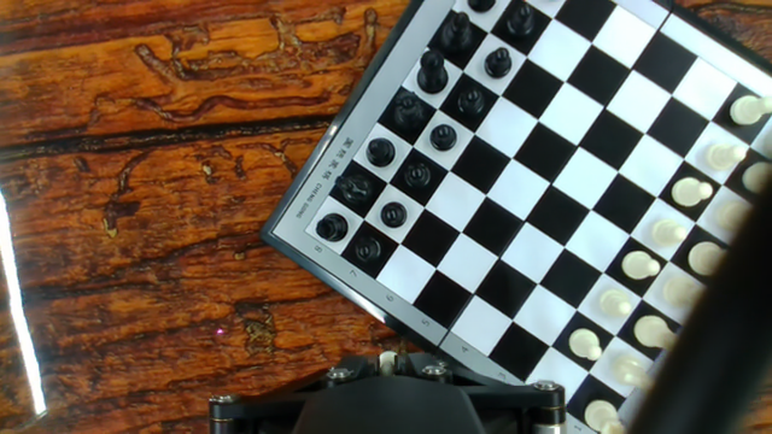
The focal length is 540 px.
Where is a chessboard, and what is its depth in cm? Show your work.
Location: (515, 204)
Edges: (369, 67), (711, 272)
Size in the image = sqrt((711 - 369)**2 + (272 - 67)**2) = 399 px
True size ~ 19.7 cm
Depth = focal length * true size / size in the image = 540 * 19.7 / 399 = 26.7 cm
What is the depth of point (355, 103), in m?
0.282
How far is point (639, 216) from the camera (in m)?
0.270
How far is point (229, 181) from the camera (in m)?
0.302
